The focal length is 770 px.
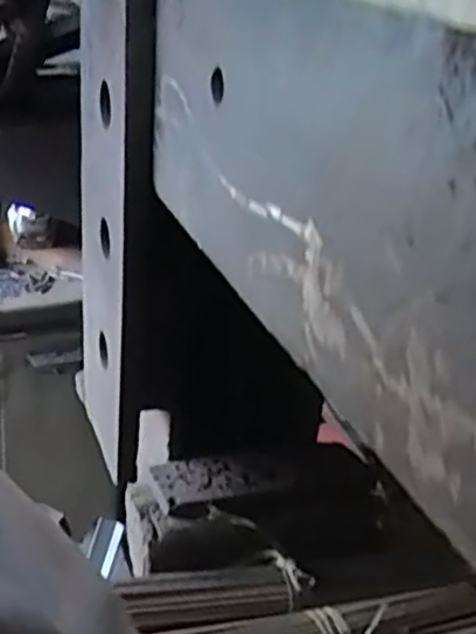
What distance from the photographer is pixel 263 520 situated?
0.692m

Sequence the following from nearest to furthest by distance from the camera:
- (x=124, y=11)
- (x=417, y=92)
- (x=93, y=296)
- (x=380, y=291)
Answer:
(x=417, y=92) → (x=380, y=291) → (x=124, y=11) → (x=93, y=296)

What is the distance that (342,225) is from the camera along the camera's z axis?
0.276 m

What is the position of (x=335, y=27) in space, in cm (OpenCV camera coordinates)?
(3.1, -9.5, 26.6)

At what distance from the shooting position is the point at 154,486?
2.276 ft

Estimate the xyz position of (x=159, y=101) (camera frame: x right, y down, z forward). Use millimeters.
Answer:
(-47, -125, 459)

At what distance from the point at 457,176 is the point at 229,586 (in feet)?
1.753

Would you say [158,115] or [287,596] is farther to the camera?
[287,596]

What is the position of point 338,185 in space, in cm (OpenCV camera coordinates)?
(3.5, -4.6, 28.1)

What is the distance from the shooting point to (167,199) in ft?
1.550

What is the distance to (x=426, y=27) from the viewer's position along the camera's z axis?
0.716 ft

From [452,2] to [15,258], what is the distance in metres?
0.951

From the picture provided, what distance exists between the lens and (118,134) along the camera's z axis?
1.593 feet

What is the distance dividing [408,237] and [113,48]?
0.992 ft

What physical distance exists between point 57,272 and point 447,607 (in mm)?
635

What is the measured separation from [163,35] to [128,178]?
87 millimetres

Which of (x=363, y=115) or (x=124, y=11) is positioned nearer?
(x=363, y=115)

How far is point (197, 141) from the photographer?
403 millimetres

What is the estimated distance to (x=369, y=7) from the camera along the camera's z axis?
0.241 metres

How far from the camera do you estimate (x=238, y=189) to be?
1.184ft

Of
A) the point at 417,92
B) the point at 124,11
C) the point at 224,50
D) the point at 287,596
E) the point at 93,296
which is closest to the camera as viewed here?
the point at 417,92

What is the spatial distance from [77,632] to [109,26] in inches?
14.54

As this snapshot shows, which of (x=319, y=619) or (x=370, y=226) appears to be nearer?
(x=370, y=226)
